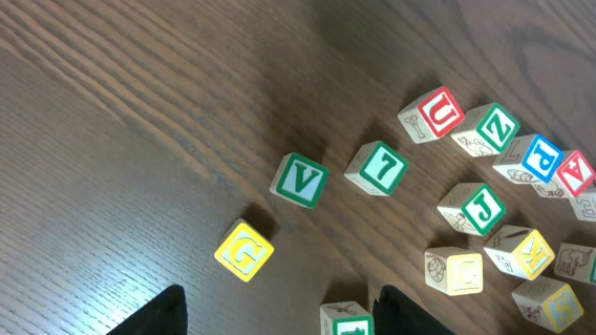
Input: I need the distance between the fingertips and the yellow cube at <245, 252>. (Unit: cm) Roughly is fine.
Output: The gap is 14 cm.
Input: How much approach distance remains between the fingertips and the green-edged cube at <377, 168>? (Unit: cm) Roughly is fine.
Output: Estimated 15 cm.
Input: Sideways move to line up with the green-edged cube at <377, 168>, please. (Unit: cm) Roughly is fine.
Output: It's 7 cm to the right.
